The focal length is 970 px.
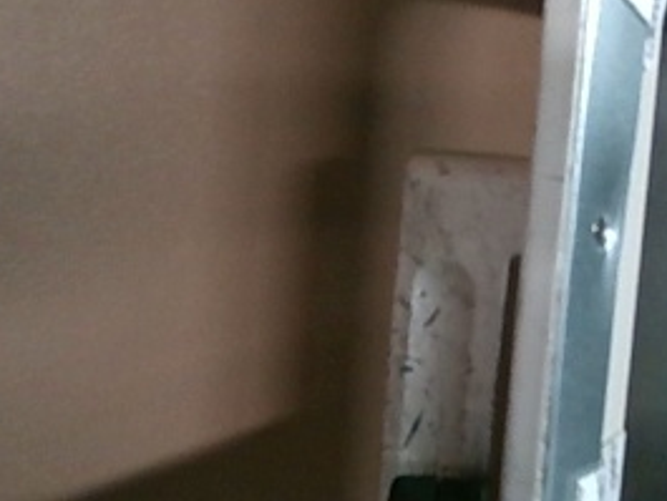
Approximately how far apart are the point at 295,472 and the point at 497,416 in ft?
0.23

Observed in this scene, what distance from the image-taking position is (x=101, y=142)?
0.571 feet

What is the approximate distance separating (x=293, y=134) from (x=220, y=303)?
0.04 m

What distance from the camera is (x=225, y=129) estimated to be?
19.0 centimetres

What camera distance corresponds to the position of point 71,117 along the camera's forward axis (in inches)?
6.67

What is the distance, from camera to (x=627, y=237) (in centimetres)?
14.3

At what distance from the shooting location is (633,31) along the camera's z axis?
13.7 centimetres

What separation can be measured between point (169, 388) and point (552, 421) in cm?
8.4

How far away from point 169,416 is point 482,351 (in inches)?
2.57

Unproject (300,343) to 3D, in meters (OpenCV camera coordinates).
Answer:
(-0.006, 0.019, 0.210)

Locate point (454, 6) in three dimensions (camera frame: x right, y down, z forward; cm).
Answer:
(2.8, -5.8, 22.6)

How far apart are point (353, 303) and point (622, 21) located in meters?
0.10

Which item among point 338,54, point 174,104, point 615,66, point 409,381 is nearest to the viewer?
point 615,66

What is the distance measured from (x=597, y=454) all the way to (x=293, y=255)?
0.08m

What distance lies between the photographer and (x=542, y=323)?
0.13m

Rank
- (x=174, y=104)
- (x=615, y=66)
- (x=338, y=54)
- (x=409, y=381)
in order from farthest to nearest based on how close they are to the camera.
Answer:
(x=338, y=54)
(x=174, y=104)
(x=409, y=381)
(x=615, y=66)

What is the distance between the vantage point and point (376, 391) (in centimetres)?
22.7

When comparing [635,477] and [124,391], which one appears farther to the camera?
[635,477]

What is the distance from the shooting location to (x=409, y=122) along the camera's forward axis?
0.727 ft

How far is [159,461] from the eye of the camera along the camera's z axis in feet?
0.63

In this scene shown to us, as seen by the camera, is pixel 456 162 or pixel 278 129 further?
pixel 278 129

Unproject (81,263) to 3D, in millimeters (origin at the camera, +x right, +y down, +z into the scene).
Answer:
(-42, 2, 175)

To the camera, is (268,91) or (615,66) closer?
(615,66)
